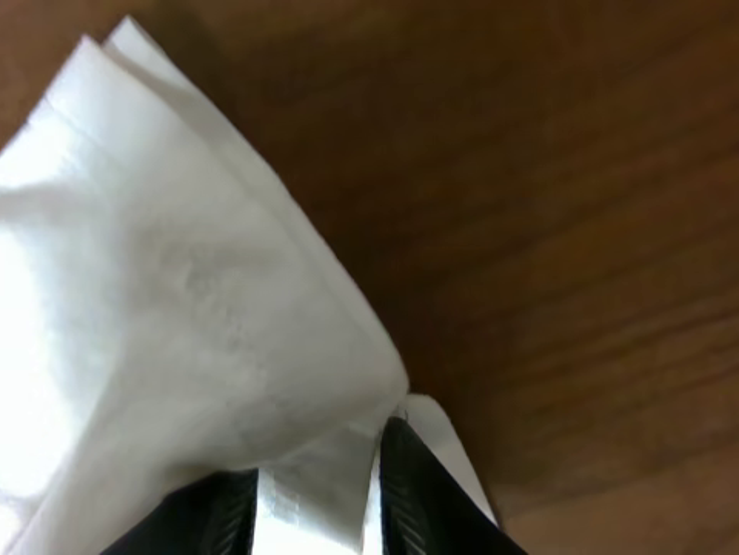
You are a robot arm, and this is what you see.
the surface at (220, 424) distance from lens ... 98mm
the surface at (170, 96) distance to camera ... 94mm
the surface at (467, 76) camera range ... 98mm
depth to the surface at (662, 198) ... 100mm
the surface at (450, 56) depth estimate ... 97mm
